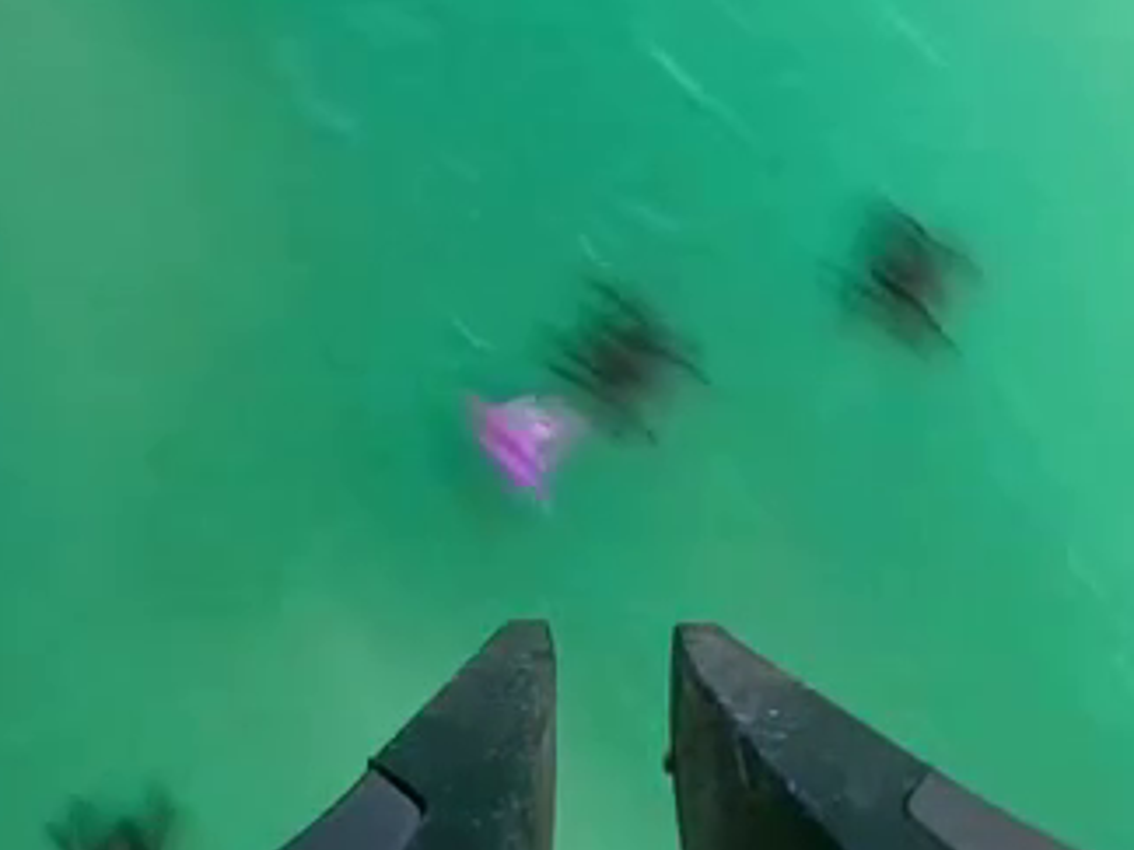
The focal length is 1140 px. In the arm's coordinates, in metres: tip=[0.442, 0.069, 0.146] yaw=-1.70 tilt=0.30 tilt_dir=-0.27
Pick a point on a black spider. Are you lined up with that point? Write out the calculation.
Black spider: pixel (624, 355)
Spot straight below the gripper: (550, 533)
Gap right in the picture ≈ 0.016 m
Gap up in the picture ≈ 0.039 m
Picture right, in the arm's axes = (cos(yaw), sin(yaw)) = (cos(-1.70), sin(-1.70)) = (-0.129, -0.992)
Picture up, in the arm's axes = (-sin(yaw), cos(yaw)) = (0.992, -0.129)
Move = gap right × picture right + gap up × picture up = 0.016 × (-0.129, -0.992) + 0.039 × (0.992, -0.129) = (0.037, -0.021) m
Target = tip + move = (0.442, 0.069) + (0.037, -0.021) = (0.479, 0.048) m
Distance to move = √(0.037² + (-0.021)²) = 0.043 m
Lined up (within 0.02 m)? 0.043 ≥ 0.02, so no
